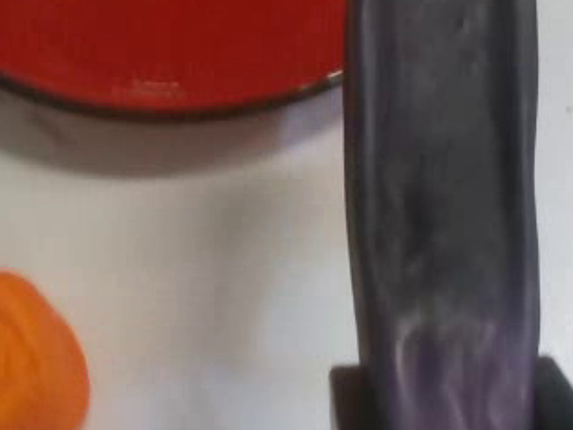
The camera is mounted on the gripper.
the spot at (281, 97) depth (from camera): 37 centimetres
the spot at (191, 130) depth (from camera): 39 centimetres
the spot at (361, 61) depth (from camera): 19 centimetres
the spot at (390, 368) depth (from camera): 18 centimetres
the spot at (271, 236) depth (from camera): 38 centimetres
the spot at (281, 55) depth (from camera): 40 centimetres
